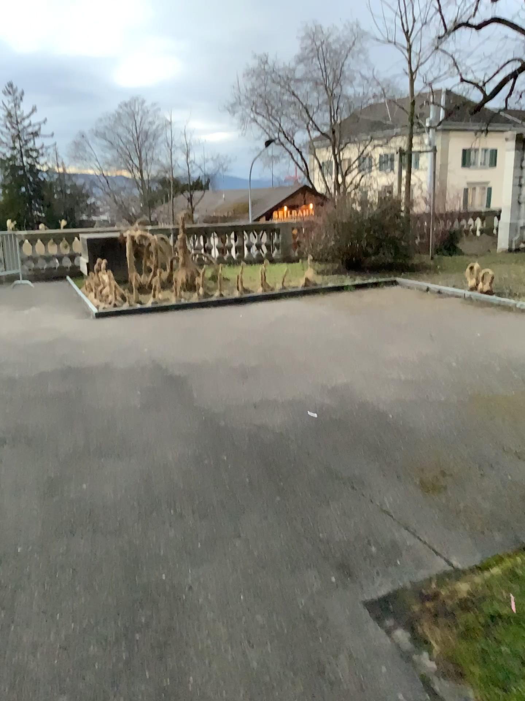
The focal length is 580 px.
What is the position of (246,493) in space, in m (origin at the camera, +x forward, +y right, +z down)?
(3.05, -0.08, 0.79)

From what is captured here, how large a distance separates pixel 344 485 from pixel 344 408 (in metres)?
1.21

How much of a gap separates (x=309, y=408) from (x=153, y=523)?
1797mm

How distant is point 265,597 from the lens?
2244 mm

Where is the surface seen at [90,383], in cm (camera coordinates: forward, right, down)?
(499, -147, 35)

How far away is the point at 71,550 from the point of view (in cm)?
256

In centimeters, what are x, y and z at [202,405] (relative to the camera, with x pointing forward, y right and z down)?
(442, -45, 47)

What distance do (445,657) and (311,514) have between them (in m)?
0.98

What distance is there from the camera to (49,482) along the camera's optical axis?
10.5 ft

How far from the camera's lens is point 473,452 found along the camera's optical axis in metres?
3.44

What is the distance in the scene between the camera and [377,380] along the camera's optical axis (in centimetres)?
489

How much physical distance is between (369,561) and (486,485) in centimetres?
95

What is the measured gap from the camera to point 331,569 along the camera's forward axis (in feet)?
7.90

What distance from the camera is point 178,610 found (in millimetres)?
2172

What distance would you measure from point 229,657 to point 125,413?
254 centimetres

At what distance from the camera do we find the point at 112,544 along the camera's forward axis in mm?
2594

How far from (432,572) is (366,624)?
43 cm

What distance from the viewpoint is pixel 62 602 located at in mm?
2227
